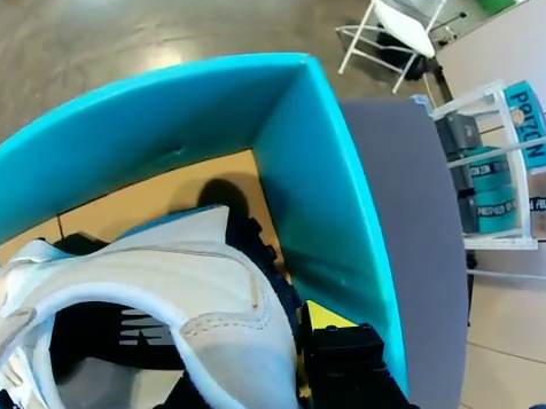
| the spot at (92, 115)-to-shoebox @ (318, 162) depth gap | 4.2 centimeters. |
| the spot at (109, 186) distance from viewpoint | 17.0 centimeters. |
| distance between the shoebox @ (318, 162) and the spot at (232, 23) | 146.8 centimeters. |
